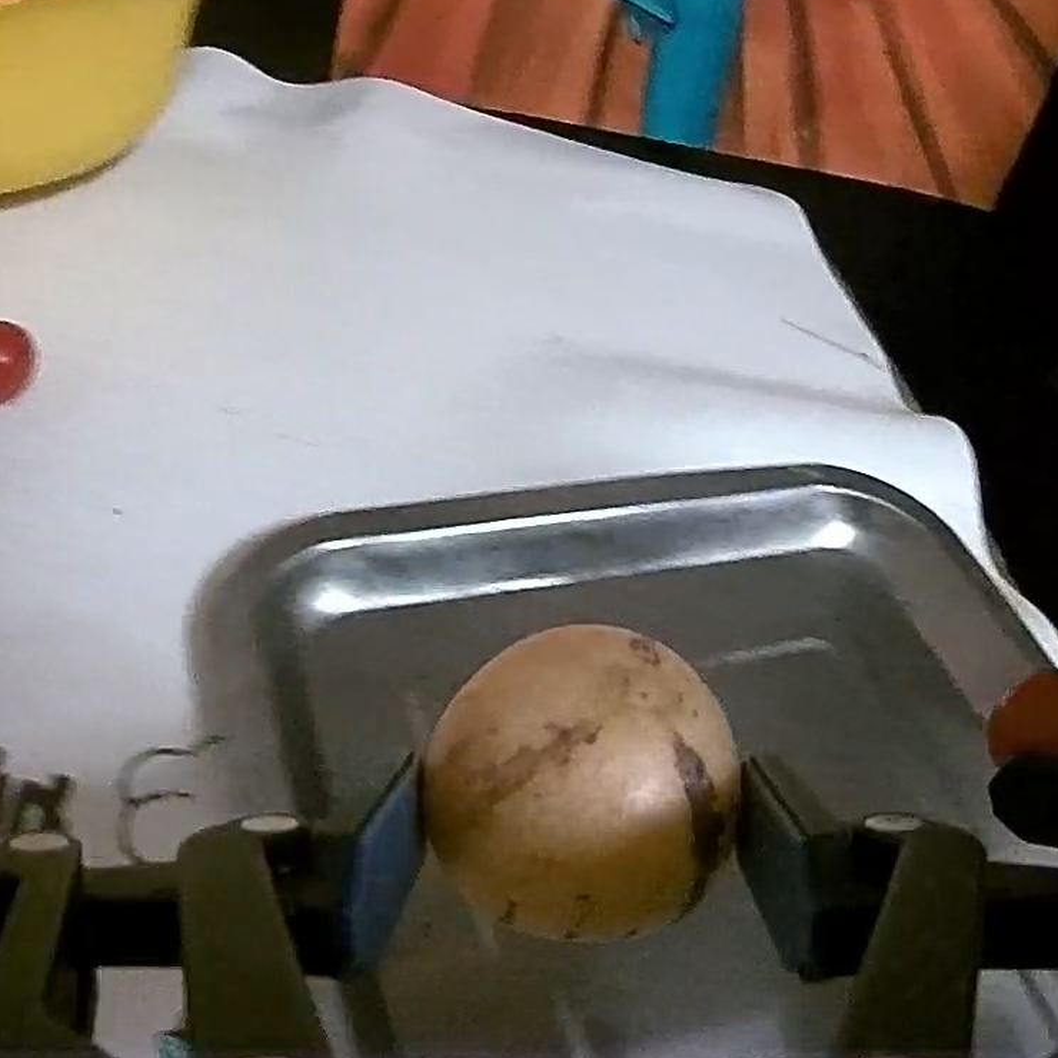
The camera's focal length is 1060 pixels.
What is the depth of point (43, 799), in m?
0.19
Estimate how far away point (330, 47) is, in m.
0.71
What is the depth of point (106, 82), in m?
0.33
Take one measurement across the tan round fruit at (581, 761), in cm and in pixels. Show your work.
Real span: about 4.6 cm
Opposite edges: (581, 624), (581, 942)
Span in the image = 942 - 624 = 318 px
